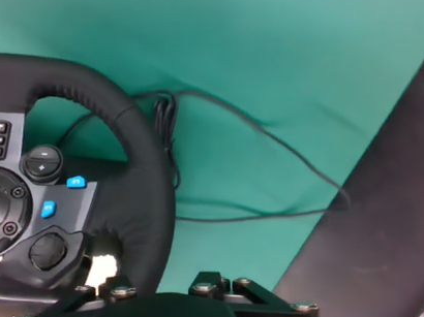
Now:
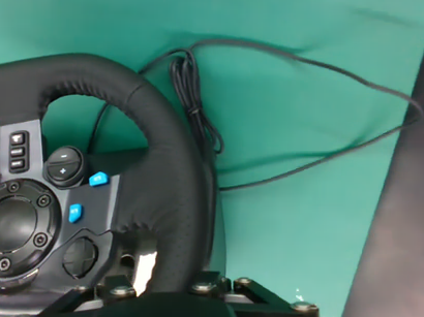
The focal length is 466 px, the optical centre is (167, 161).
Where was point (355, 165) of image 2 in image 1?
[280, 230]
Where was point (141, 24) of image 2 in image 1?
[140, 56]
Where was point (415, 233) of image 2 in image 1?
[311, 298]
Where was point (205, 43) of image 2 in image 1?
[190, 93]
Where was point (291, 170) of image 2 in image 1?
[228, 219]
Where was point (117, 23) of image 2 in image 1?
[119, 48]
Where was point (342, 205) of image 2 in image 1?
[260, 260]
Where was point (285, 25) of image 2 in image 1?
[261, 99]
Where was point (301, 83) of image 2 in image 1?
[259, 150]
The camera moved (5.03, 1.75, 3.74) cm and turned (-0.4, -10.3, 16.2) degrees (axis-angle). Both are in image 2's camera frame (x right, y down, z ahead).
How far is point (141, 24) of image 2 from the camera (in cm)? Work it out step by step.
In image 1: (140, 56)
Lens distortion: small
Without the rotation = (140, 56) rotated by (0.4, 10.3, -16.2) degrees = (194, 53)
Disparity in x = 194 - 141 = 53 px
Pixels from centre = 194 - 167 = 27 px
Depth = (focal length · move right - pixels from centre · move ahead) / disparity = (466 · 5.03 - 27 · 3.74) / 53 = (2343.98 - 100.98) / 53 = 2243 / 53 = 42.3 cm
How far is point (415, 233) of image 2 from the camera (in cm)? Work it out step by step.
In image 1: (311, 298)
Lens distortion: small
Without the rotation = (311, 298) rotated by (0.4, 10.3, -16.2) degrees = (444, 244)
Disparity in x = 444 - 415 = 29 px
Pixels from centre = 444 - 167 = 277 px
Depth = (focal length · move right - pixels from centre · move ahead) / disparity = (466 · 5.03 - 277 · 3.74) / 29 = (2343.98 - 1035.98) / 29 = 1308 / 29 = 45.1 cm
